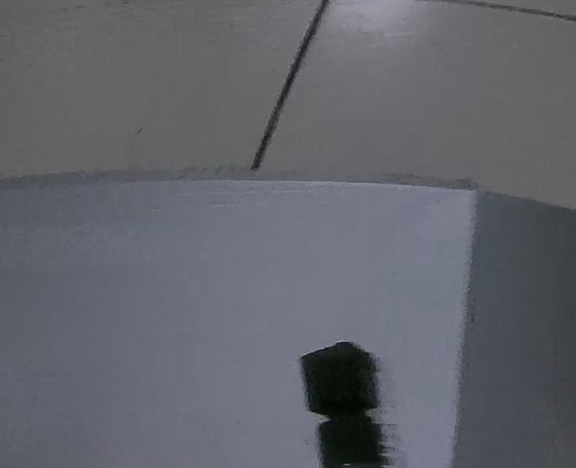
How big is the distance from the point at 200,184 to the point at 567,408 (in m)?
0.181

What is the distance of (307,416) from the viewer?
0.217 m

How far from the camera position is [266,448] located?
0.216 m

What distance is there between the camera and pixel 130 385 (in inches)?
9.54

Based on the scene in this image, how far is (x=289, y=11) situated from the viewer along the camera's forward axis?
327mm

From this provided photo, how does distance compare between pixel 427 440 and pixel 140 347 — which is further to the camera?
pixel 140 347

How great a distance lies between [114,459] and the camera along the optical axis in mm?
230

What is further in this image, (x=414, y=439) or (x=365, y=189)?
(x=365, y=189)

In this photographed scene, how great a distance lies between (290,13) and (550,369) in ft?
0.750

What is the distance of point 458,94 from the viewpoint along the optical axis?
273 mm

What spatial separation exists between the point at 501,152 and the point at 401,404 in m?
0.117

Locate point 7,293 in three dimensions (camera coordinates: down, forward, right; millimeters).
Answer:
(22, 285, -139)

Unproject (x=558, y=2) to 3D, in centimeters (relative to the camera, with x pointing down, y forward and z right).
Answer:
(-12.9, 28.9, 13.2)

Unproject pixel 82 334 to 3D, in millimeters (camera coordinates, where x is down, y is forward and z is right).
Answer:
(40, 260, -91)

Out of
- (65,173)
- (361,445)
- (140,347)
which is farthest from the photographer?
(65,173)

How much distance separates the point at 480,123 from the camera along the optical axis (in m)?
0.262

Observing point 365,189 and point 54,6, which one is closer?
point 365,189

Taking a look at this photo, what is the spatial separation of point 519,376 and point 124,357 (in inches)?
6.18

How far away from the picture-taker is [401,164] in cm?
26.1

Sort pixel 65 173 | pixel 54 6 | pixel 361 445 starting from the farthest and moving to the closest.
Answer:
pixel 54 6 → pixel 65 173 → pixel 361 445

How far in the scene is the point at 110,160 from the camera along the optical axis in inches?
12.13

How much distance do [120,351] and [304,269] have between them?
0.276 feet

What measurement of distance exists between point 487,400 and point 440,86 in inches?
5.79
